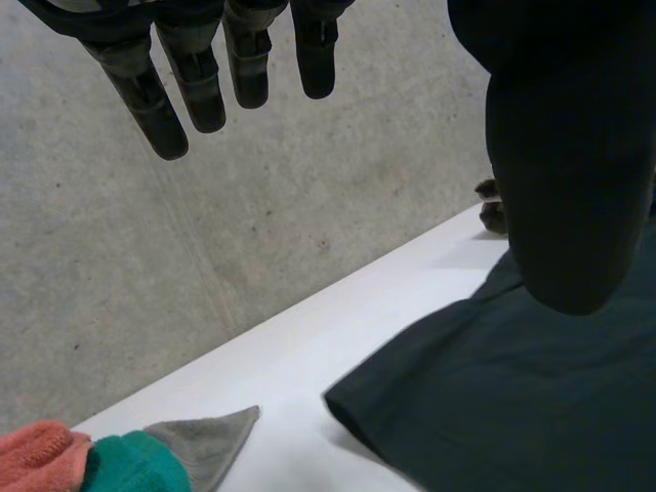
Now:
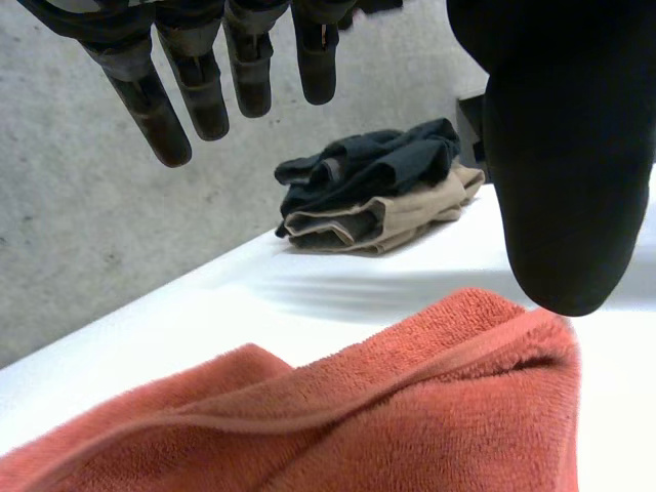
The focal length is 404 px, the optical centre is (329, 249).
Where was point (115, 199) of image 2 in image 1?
[325, 195]
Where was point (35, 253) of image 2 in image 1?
[273, 240]
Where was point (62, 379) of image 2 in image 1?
[310, 334]
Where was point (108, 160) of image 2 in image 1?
[320, 163]
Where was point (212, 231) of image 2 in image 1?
[399, 221]
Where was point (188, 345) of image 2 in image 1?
[410, 313]
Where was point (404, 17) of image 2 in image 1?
out of view
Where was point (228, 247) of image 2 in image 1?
[411, 235]
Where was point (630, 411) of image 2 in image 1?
out of view
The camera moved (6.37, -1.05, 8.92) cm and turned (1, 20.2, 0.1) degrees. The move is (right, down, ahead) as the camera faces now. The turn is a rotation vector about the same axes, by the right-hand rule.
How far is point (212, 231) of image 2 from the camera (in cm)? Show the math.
Same point in image 1: (399, 221)
Lens distortion: small
Corrected for the turn = (399, 221) rotated by (-1, -20.2, -0.1) degrees = (255, 228)
Disparity in x = 255 − 212 = 43 px
Pixels from centre = 255 − 329 = -74 px
Depth = (focal length × move right − pixels from centre × move ahead) / disparity = (404 × 6.37 − (-74) × 8.92) / 43 = (2573.48 − (-660.08)) / 43 = 3233.56 / 43 = 75.2 cm
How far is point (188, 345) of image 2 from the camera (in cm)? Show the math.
Same point in image 1: (410, 313)
Lens distortion: small
Corrected for the turn = (410, 313) rotated by (-1, -20.2, -0.1) degrees = (266, 320)
Disparity in x = 266 − 188 = 78 px
Pixels from centre = 266 − 329 = -63 px
Depth = (focal length × move right − pixels from centre × move ahead) / disparity = (404 × 6.37 − (-63) × 8.92) / 78 = (2573.48 − (-561.96)) / 78 = 3135.44 / 78 = 40.2 cm
